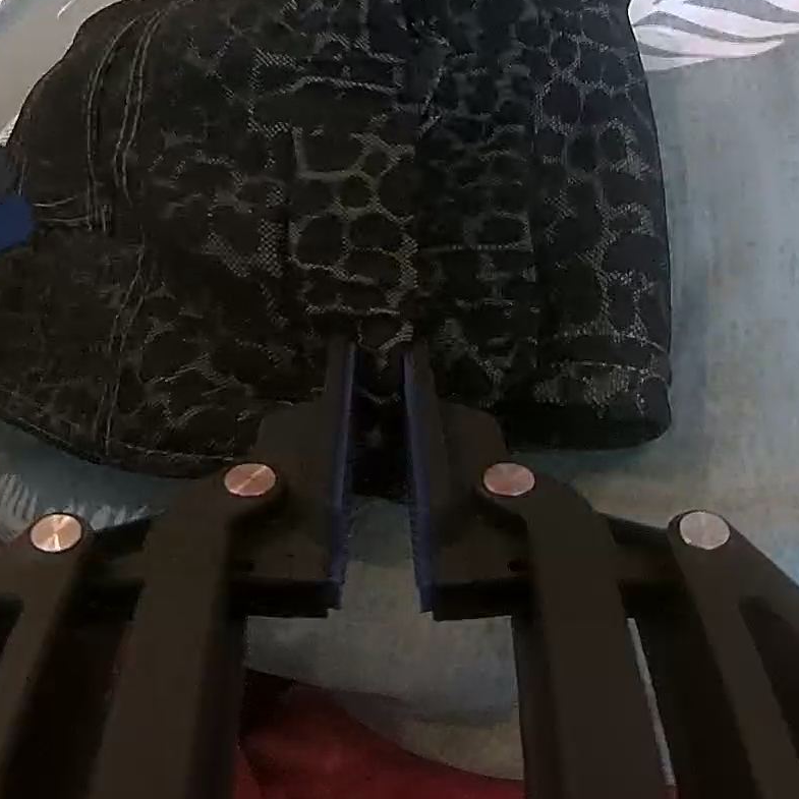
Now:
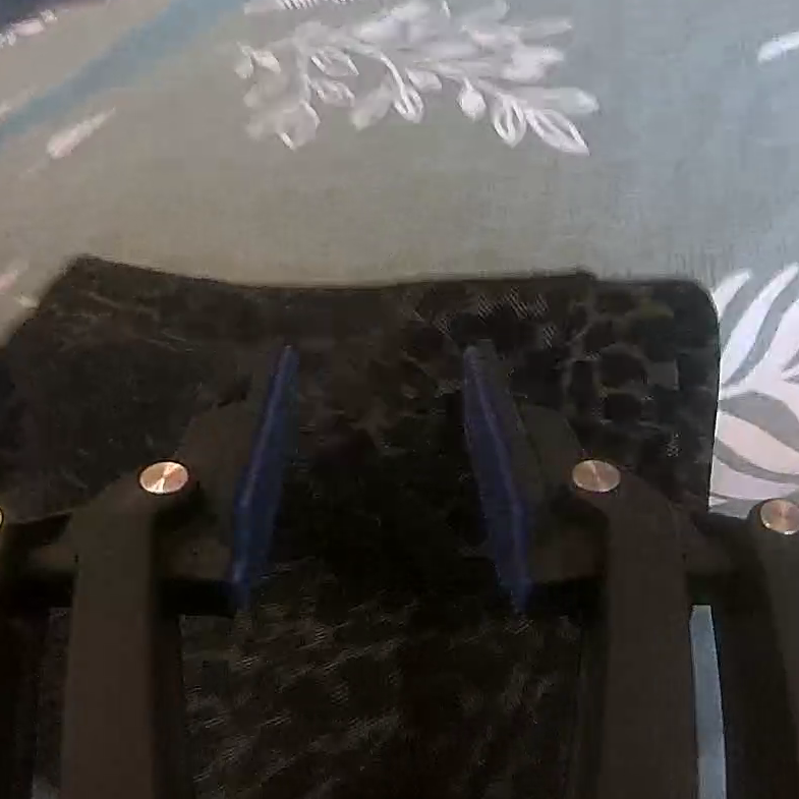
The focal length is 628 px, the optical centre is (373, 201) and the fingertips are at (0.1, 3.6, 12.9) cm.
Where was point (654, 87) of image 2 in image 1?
out of view
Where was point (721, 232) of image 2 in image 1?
out of view
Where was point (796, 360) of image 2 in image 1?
out of view
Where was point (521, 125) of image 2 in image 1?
out of view
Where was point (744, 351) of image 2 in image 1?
out of view
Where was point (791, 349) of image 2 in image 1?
out of view
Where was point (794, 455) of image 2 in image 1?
[770, 25]
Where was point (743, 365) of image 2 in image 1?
out of view
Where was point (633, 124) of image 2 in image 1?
out of view
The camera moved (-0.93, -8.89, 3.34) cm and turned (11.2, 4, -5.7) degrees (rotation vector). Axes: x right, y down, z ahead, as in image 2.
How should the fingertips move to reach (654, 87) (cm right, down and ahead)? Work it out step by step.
In image 1: out of view, so can't triangulate
Estimated depth ≈ 31.1 cm
Right of the camera ≈ 15.2 cm
Down from the camera ≈ -6.2 cm
From the fingertips = (right, down, depth) - fingertips = (15.2, -6.2, 31.1) - (0.1, 3.6, 12.9) = (15.1, -9.8, 18.2) cm
Is that point where the fingertips would close? no
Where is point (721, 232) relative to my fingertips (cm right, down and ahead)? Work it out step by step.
In image 1: out of view, so can't triangulate
Estimated depth ≈ 22.9 cm
Right of the camera ≈ 14.3 cm
Down from the camera ≈ 1.3 cm
From the fingertips = (right, down, depth) - fingertips = (14.3, 1.3, 22.9) - (0.1, 3.6, 12.9) = (14.2, -2.3, 10.0) cm
Is that point where the fingertips would close? no
